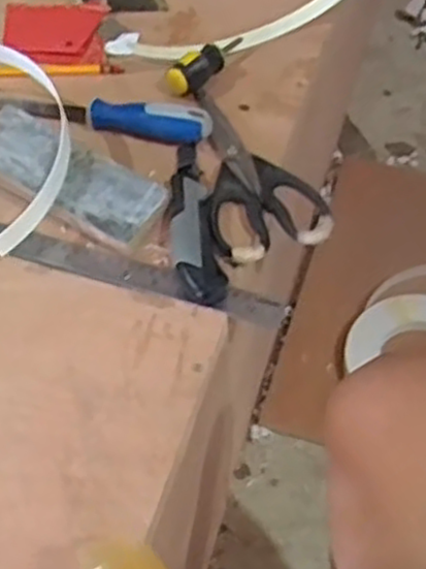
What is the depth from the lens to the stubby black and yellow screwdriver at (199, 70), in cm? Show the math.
Edge pixels: (174, 95), (239, 36)
True size parallel to the image plane ≈ 8.5 cm
Apparent size = √((239 - 174)² + (95 - 36)²) = 88 px
Focal length ≈ 760 px
Depth = focal length × true size / apparent size = 760 × 8.5 / 88 = 73.4 cm
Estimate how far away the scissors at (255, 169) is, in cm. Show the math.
Edge pixels: (204, 88), (235, 263)
True size parallel to the image plane ≈ 15.6 cm
Apparent size = √((235 - 204)² + (263 - 88)²) = 178 px
Depth = focal length × true size / apparent size = 760 × 15.6 / 178 = 66.6 cm
